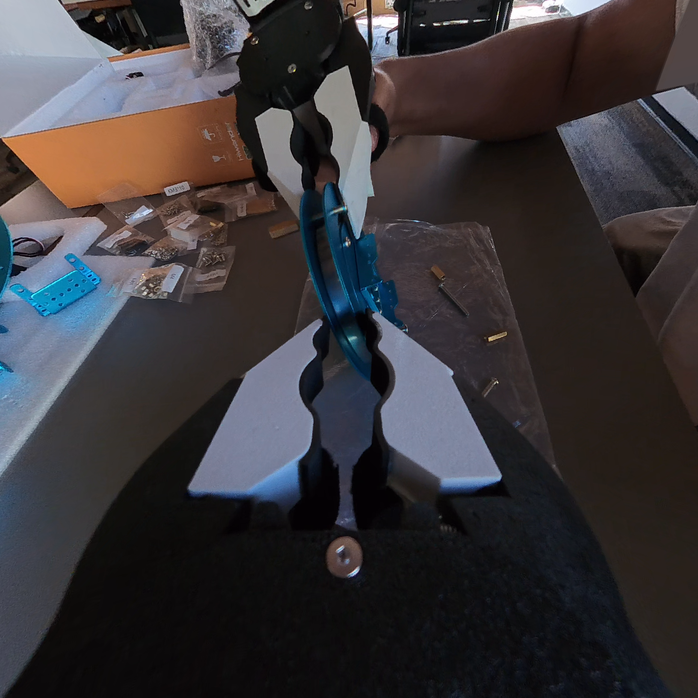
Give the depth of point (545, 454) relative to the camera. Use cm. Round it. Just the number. 18
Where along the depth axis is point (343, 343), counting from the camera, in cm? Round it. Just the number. 14
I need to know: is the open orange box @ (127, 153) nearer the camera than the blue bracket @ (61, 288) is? Nope.
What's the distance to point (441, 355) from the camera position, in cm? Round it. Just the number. 22
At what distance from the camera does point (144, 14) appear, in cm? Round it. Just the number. 158
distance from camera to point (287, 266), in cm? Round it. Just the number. 30
